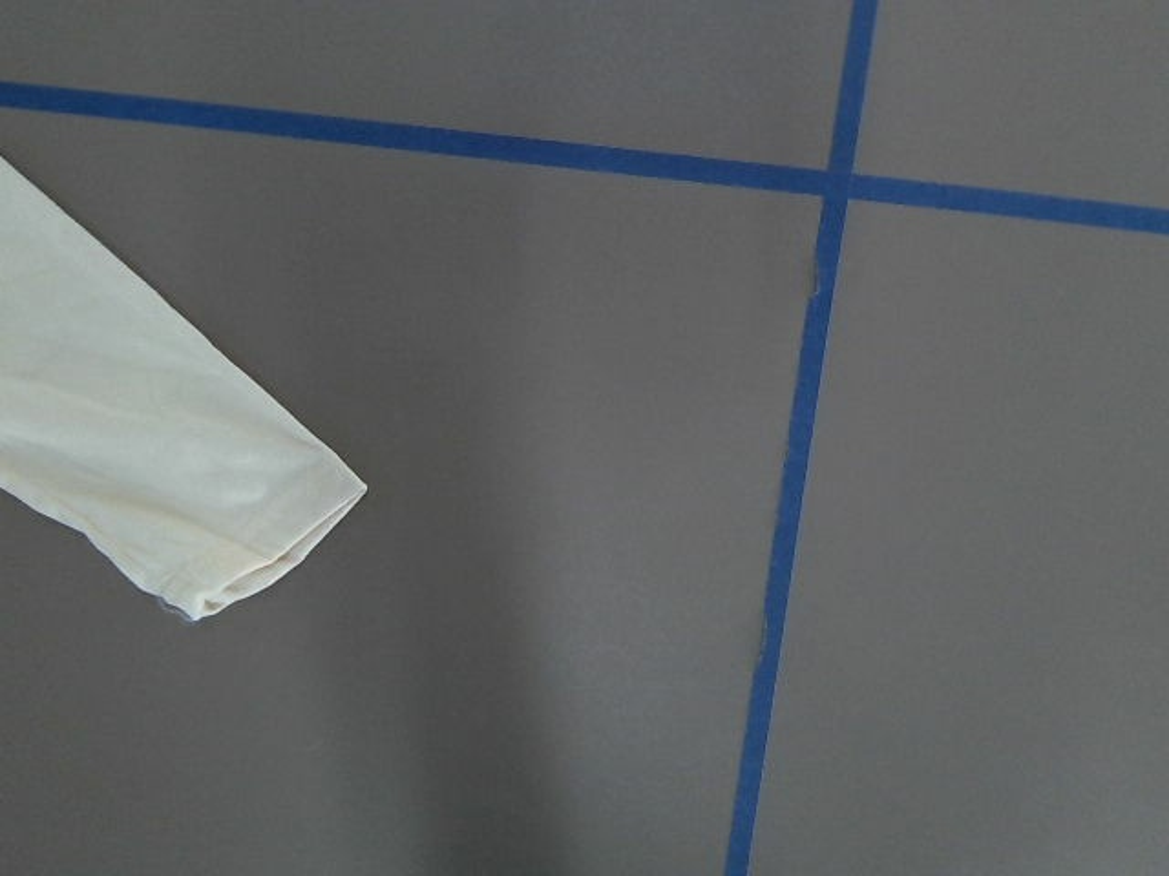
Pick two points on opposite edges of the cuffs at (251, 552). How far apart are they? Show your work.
Real size ≈ 9.5 cm
Edges: (171, 605), (359, 481)
Size in the image = √((359 − 171)² + (605 − 481)²) = 225 px
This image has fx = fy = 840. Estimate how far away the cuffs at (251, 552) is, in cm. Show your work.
Distance = focal length × real size ÷ size in the image = 840 × 9.5 ÷ 225 = 35.5 cm
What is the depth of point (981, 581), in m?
0.360
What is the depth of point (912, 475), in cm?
35.5
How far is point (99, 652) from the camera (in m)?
0.369
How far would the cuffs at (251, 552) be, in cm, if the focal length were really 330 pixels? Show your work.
Distance = focal length × real size ÷ size in the image = 330 × 9.5 ÷ 225 = 13.9 cm
